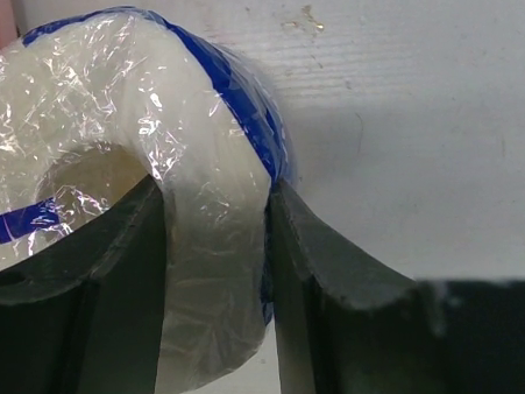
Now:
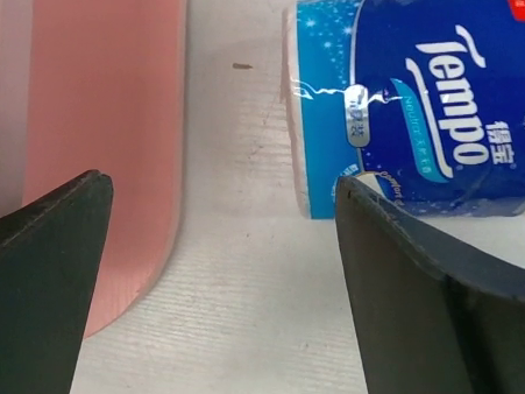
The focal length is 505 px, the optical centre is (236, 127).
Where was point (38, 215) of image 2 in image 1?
on the gripper
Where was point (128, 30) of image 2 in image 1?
out of view
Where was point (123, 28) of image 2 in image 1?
out of view
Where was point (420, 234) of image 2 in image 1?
on the gripper
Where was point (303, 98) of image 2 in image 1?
moved
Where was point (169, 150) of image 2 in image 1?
hidden
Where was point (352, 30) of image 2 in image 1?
moved
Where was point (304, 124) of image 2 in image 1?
moved
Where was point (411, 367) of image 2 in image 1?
on the gripper
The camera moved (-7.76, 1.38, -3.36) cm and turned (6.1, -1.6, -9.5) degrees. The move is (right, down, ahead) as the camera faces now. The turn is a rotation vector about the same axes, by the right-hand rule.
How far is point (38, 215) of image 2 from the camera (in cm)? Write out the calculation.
Match in image 1: it moves with the camera, so can't triangulate
Depth ~ 10.6 cm
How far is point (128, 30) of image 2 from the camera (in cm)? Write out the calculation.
Match in image 1: out of view, so can't triangulate
Depth ~ 30.2 cm
